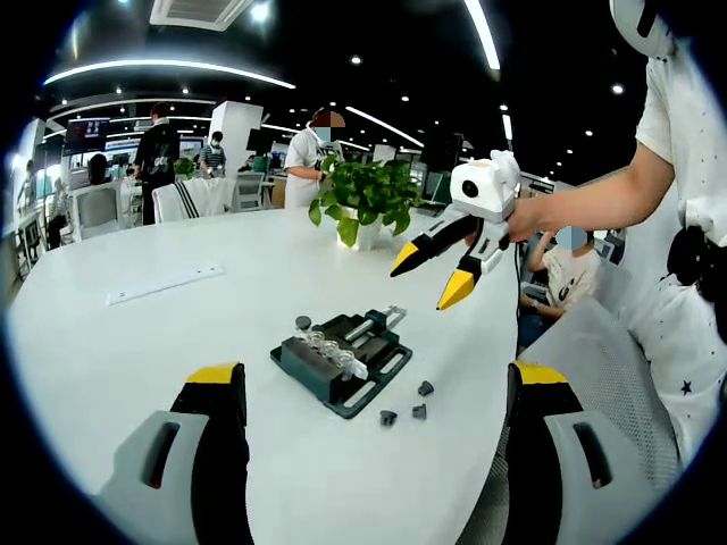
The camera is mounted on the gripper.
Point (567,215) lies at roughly 9.6 inches from the camera.
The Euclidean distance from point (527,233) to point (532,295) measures 40.6 inches.
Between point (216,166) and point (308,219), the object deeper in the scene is point (216,166).
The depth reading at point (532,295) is 41.0 inches.
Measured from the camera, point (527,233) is 10.6 inches away.
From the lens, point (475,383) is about 10.9 inches away.
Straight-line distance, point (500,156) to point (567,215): 5.3 inches.
